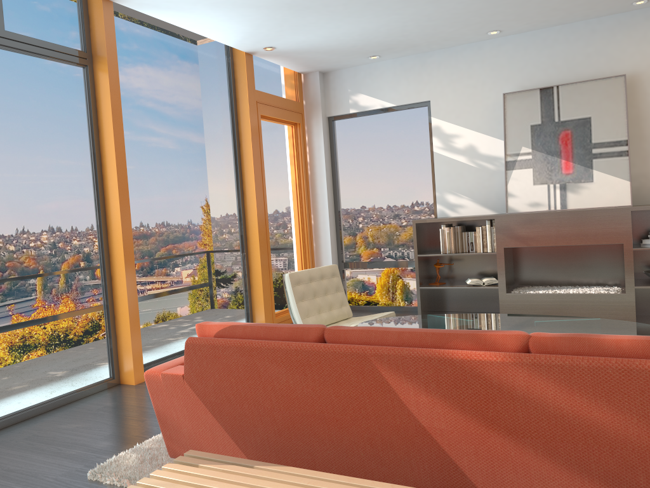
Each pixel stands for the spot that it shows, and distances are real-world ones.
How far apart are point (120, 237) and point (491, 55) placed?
4510 mm

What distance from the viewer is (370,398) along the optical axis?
6.79ft

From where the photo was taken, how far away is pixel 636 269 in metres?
5.76

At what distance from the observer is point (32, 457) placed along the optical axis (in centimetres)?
328

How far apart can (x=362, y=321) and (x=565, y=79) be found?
362cm

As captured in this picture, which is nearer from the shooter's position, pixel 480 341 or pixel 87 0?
pixel 480 341

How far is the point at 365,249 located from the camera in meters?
7.38

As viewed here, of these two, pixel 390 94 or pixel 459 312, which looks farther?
pixel 390 94

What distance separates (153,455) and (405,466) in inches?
65.3

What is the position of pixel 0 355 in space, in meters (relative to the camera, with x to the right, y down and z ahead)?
(-2.22, 0.79, 3.85)

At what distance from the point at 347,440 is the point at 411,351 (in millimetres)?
489

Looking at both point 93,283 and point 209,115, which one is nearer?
point 93,283

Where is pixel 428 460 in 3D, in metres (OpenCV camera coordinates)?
(0.38, 0.80, 2.04)

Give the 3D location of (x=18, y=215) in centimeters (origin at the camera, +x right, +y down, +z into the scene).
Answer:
(-218, -17, 401)

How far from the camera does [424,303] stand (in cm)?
642

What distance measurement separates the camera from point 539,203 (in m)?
5.95

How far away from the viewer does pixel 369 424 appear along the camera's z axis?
6.91 ft

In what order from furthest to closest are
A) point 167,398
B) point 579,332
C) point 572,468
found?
point 579,332
point 167,398
point 572,468

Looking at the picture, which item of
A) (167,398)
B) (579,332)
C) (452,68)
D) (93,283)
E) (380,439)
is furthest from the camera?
(452,68)

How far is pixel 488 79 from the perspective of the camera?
6.45 meters

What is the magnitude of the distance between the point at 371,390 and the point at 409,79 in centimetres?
549

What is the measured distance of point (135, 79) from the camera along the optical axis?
504cm

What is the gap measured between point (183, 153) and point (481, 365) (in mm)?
4368
